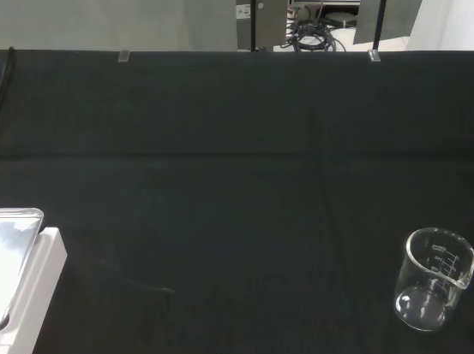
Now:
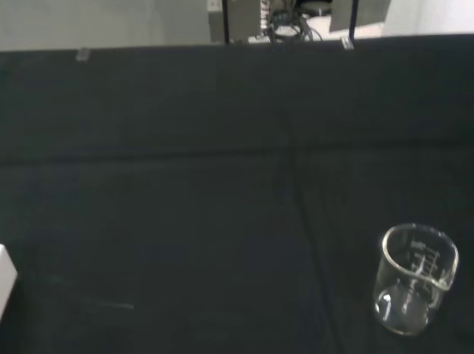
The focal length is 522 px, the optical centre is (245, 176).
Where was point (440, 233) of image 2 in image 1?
[459, 238]
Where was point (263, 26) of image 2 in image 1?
[288, 36]
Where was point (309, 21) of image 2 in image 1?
[333, 32]
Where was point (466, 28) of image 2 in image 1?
out of view
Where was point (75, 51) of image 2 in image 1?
[116, 53]
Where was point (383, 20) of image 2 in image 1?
[408, 35]
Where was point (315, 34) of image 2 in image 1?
[338, 45]
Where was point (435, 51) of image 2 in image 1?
[459, 68]
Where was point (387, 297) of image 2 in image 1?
[406, 297]
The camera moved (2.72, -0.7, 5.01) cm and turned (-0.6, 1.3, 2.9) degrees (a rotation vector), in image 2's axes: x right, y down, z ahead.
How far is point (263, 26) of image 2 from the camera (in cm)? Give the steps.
Match in image 1: (288, 36)
Lens distortion: small
Corrected for the turn = (288, 36) rotated by (0.6, -1.3, -2.9) degrees = (269, 29)
Shift in x = 269 − 263 = 6 px, too small to triangulate
Depth ≈ 262.9 cm
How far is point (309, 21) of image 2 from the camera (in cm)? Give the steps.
Match in image 1: (333, 32)
Lens distortion: small
Corrected for the turn = (333, 32) rotated by (0.6, -1.3, -2.9) degrees = (314, 23)
Shift in x = 314 − 309 = 5 px, too small to triangulate
Depth ≈ 270.6 cm
